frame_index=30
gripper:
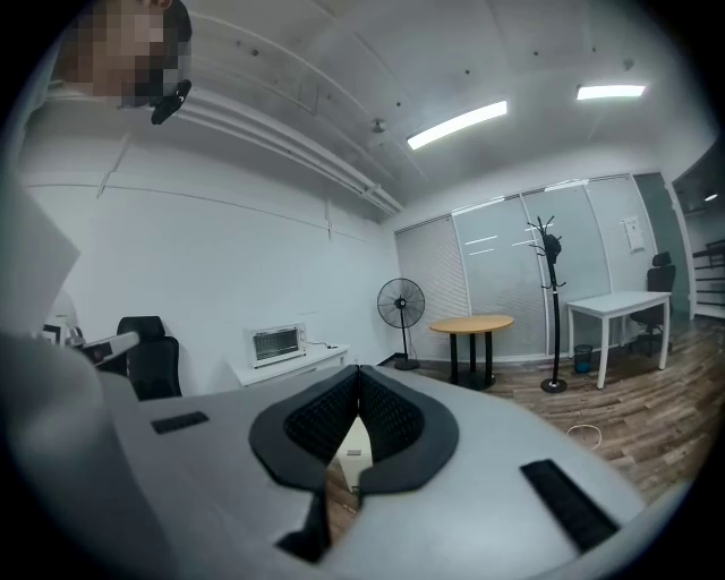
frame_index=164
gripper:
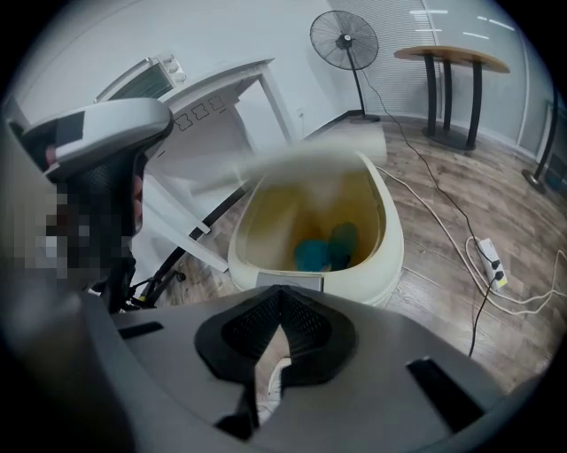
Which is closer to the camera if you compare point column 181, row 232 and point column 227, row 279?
Point column 181, row 232.
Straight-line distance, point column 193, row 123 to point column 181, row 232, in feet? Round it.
~2 feet.
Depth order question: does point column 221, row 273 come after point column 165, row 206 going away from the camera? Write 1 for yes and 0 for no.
0
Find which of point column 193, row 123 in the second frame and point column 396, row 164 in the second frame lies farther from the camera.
Point column 396, row 164 in the second frame.
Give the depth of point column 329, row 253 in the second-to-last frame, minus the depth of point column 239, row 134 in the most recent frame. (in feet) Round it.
4 feet.
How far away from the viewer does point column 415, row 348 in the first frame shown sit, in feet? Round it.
~9 feet.
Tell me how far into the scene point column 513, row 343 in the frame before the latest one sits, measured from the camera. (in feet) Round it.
~6 feet.
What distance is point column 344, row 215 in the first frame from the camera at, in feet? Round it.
~8 feet.
